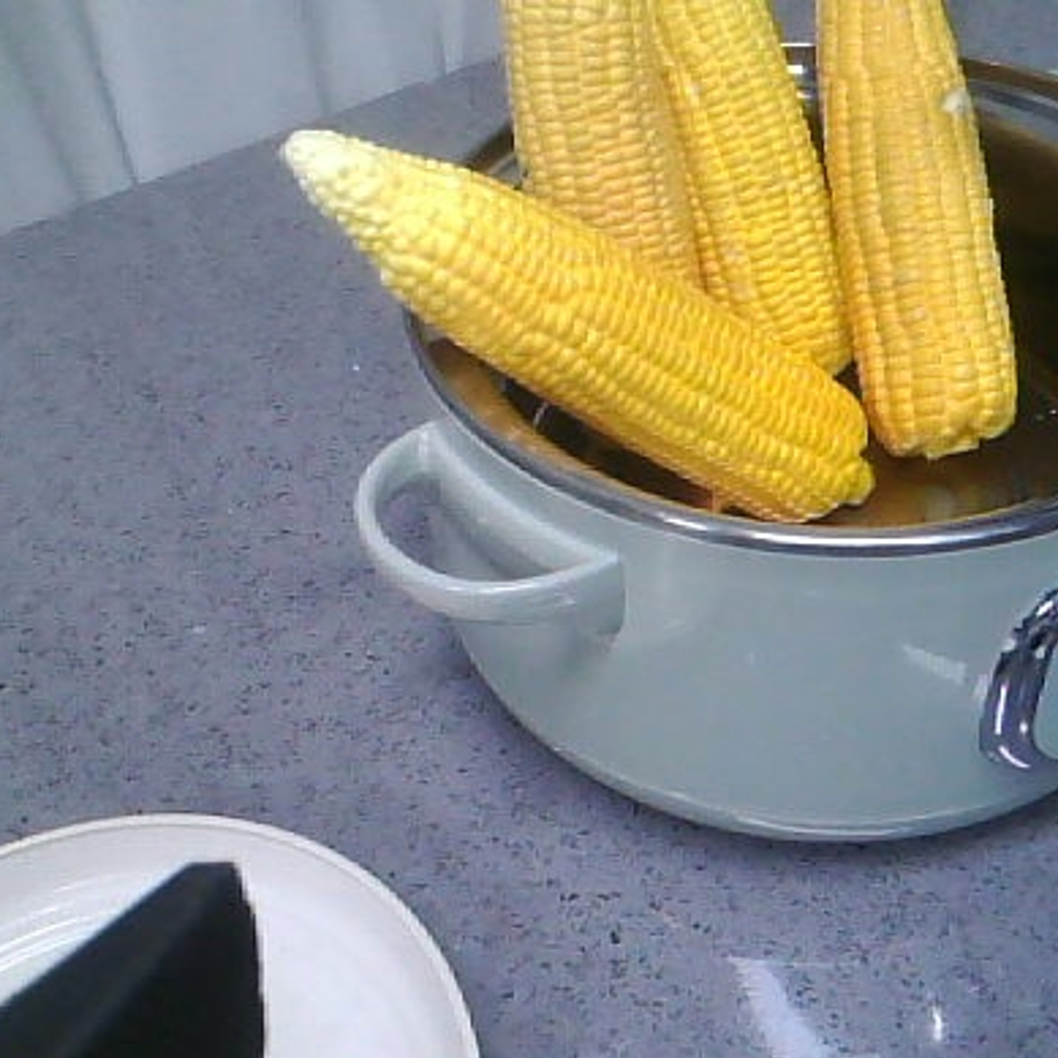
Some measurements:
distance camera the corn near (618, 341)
About 34 cm
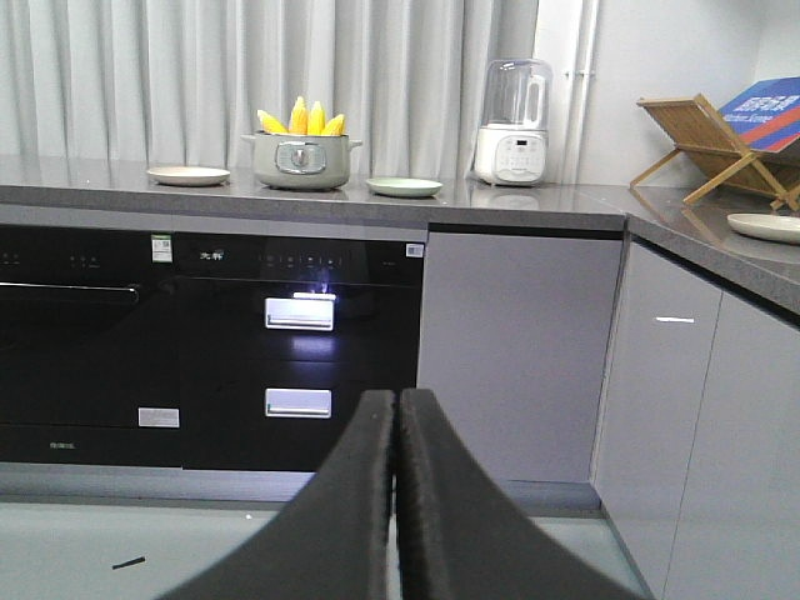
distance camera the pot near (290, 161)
About 149 cm
